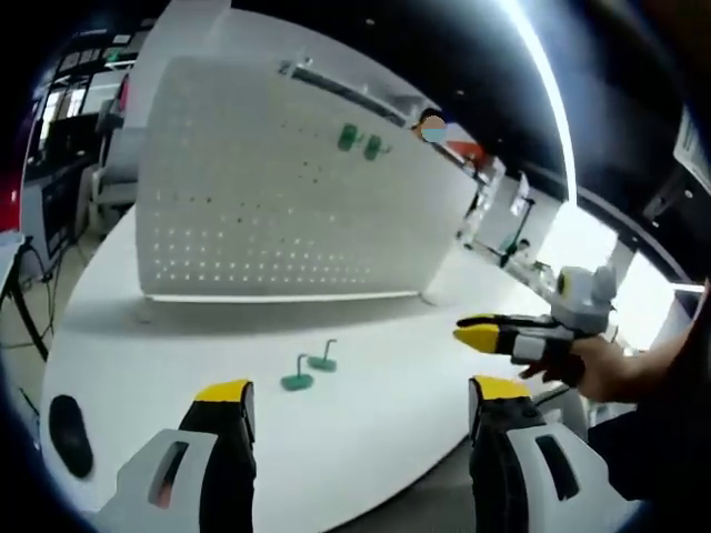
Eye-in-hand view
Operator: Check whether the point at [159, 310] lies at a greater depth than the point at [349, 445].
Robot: yes
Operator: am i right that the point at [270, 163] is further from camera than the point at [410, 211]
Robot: no
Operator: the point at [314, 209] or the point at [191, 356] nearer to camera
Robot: the point at [191, 356]
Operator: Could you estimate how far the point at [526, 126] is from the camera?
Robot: 239.5 centimetres
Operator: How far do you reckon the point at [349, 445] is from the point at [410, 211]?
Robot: 44.5 centimetres
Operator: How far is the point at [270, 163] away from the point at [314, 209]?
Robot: 10.8 centimetres
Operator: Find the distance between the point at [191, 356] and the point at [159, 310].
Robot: 11.4 centimetres
